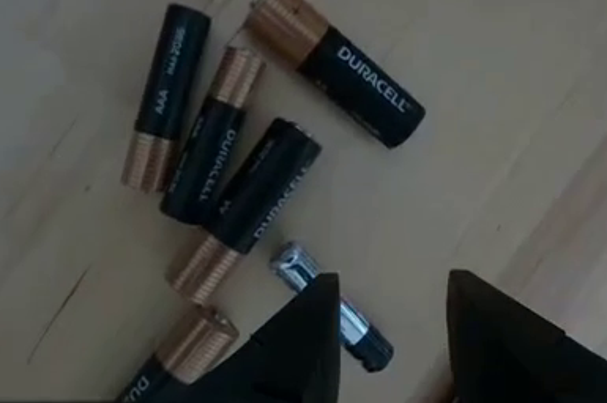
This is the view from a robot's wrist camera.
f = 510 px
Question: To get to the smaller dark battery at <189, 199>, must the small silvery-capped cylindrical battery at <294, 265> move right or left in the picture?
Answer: left

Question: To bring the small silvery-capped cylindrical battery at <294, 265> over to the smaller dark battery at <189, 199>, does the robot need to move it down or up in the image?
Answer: up

